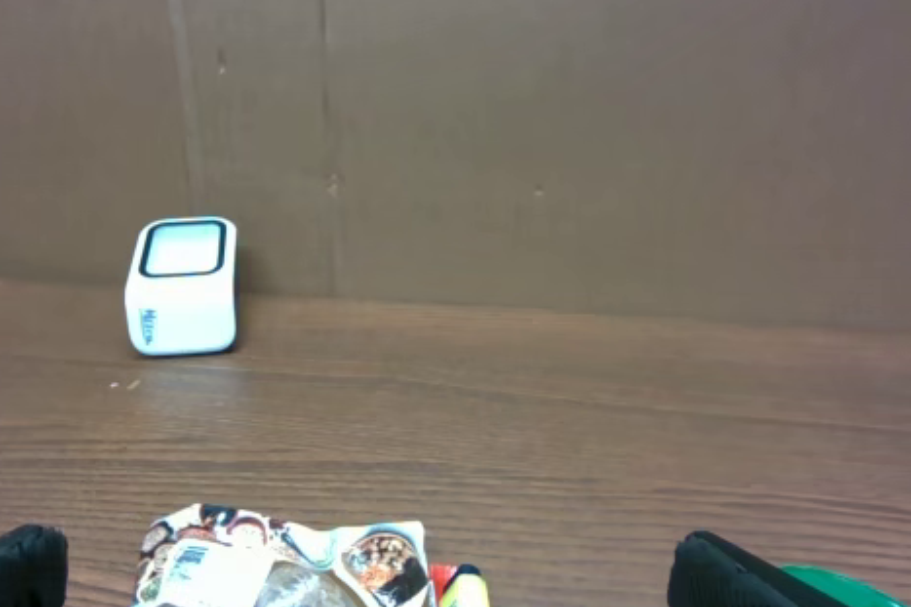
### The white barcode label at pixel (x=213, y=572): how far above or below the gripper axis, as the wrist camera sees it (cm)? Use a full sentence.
The up/down move of the end effector in its own frame that lines it up with the white barcode label at pixel (x=213, y=572) is 14.7cm down.

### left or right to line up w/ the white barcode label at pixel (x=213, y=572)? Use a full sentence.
Aligning the TCP with the white barcode label at pixel (x=213, y=572) requires a shift to the left.

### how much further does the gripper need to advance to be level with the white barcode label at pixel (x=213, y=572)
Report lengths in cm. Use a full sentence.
The approach-axis offset between the TCP and the white barcode label at pixel (x=213, y=572) is 14.1cm.

